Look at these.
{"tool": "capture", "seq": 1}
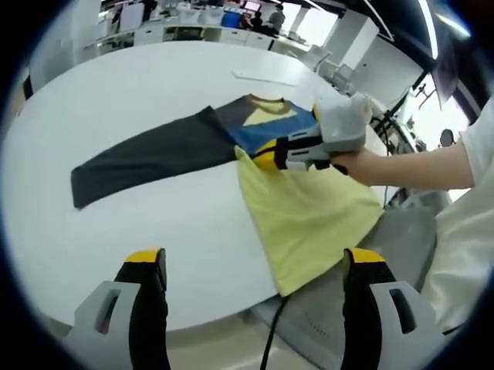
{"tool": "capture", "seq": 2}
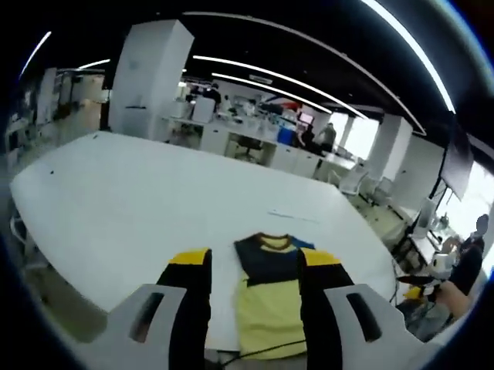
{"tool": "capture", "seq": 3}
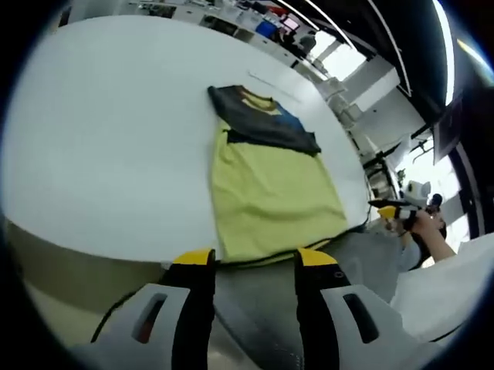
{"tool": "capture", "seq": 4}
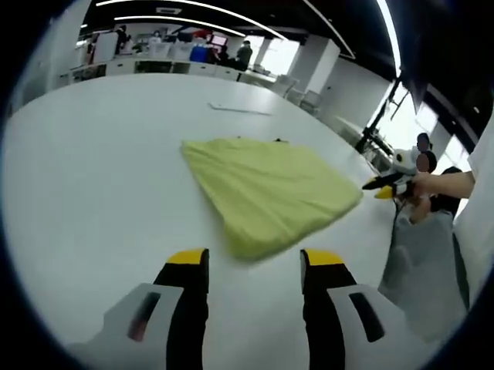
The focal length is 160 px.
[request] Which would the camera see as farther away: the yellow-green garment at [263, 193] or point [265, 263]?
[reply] It would be the yellow-green garment at [263, 193].
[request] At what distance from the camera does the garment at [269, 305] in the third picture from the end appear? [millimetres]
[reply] 335 mm, roughly.
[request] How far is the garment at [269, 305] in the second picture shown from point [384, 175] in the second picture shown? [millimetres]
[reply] approx 4579 mm
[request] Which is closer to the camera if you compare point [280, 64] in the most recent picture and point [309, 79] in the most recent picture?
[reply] I'd say point [309, 79] in the most recent picture.
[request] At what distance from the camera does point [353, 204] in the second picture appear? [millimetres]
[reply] Depth: 3298 mm.
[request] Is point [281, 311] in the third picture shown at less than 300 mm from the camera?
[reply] yes
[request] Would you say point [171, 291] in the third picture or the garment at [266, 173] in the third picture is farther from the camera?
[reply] Probably the garment at [266, 173] in the third picture.
